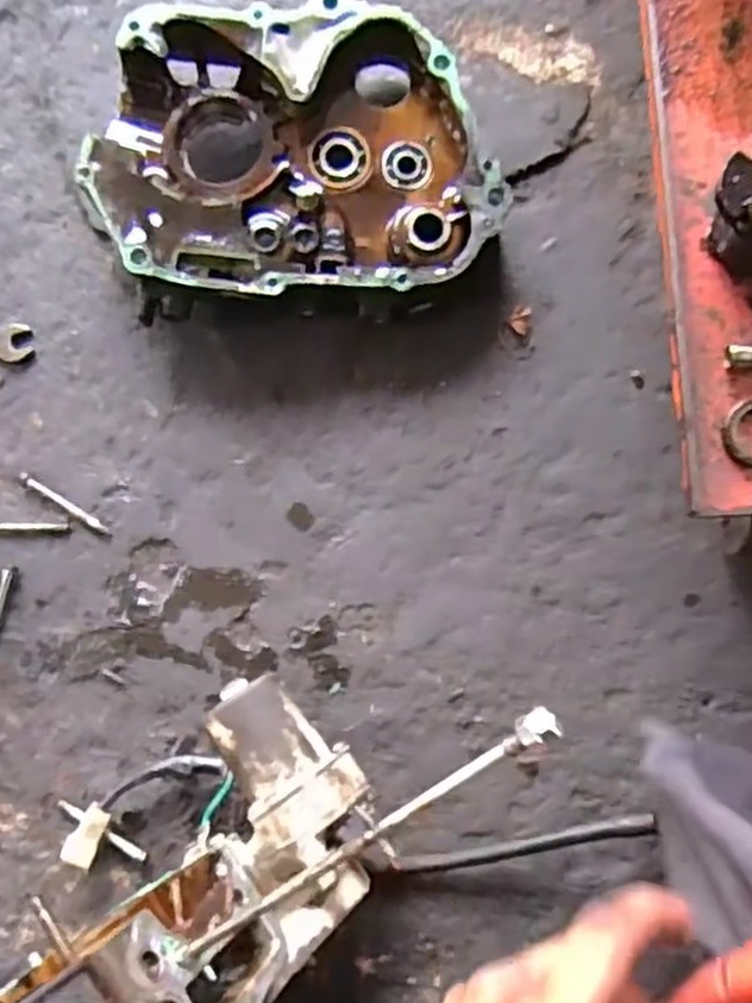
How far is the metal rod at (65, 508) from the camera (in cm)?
51.7
